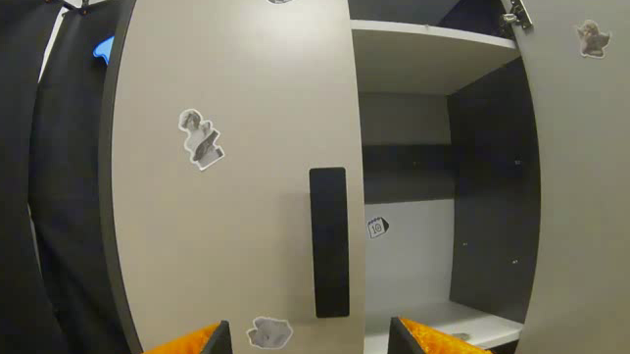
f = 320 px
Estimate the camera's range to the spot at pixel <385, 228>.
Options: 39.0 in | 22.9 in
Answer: 22.9 in
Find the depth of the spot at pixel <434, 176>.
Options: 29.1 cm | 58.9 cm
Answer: 58.9 cm
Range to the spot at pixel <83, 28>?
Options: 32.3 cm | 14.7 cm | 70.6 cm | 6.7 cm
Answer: 70.6 cm
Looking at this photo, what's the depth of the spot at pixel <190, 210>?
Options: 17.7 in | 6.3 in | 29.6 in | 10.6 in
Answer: 10.6 in
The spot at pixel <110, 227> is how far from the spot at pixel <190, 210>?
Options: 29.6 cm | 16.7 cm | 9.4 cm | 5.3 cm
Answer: 9.4 cm
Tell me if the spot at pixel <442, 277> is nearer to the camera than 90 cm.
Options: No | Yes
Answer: Yes
